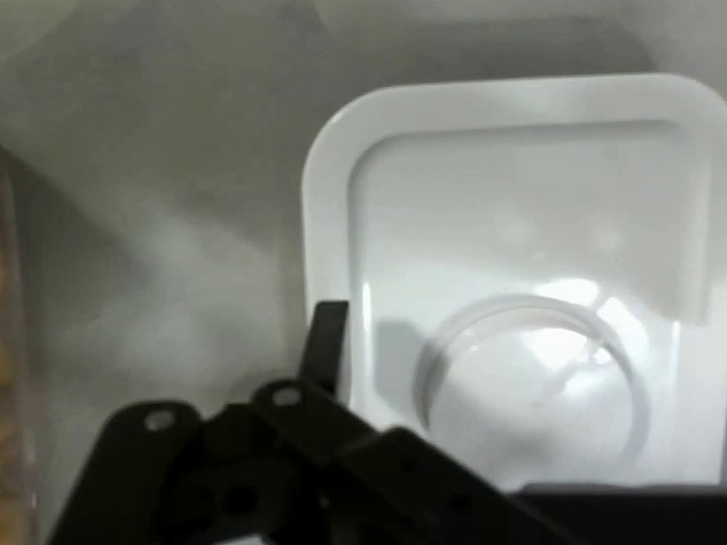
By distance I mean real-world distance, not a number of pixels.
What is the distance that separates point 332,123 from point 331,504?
3.52 inches

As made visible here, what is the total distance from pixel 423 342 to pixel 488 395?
2.0cm

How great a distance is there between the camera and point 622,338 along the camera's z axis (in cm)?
17.2

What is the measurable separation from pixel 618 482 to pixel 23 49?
18.7 cm

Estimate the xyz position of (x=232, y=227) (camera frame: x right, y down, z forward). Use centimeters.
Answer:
(-3.6, -1.2, 19.8)

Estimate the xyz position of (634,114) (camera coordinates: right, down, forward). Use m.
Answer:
(0.060, -0.035, 0.154)

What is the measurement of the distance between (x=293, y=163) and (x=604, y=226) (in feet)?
0.27

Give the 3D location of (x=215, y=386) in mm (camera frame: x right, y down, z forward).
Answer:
(-43, 33, 214)

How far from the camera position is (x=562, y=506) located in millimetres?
91

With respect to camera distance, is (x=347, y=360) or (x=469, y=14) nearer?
(x=347, y=360)

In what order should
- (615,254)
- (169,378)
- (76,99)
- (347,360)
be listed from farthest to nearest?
(169,378) → (76,99) → (615,254) → (347,360)

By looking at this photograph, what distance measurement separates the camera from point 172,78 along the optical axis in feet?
0.61

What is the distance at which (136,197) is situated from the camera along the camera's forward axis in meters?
0.20

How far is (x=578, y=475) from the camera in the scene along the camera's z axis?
0.576ft

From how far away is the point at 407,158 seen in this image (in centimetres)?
16.1

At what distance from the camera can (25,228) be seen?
201mm

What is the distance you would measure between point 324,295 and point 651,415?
0.291 feet

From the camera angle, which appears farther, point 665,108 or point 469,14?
point 469,14

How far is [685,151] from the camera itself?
0.16 metres

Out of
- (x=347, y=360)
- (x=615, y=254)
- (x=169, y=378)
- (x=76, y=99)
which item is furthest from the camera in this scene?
(x=169, y=378)

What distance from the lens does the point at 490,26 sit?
17.9 cm

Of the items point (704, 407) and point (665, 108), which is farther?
point (704, 407)

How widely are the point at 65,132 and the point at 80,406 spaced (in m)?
0.08
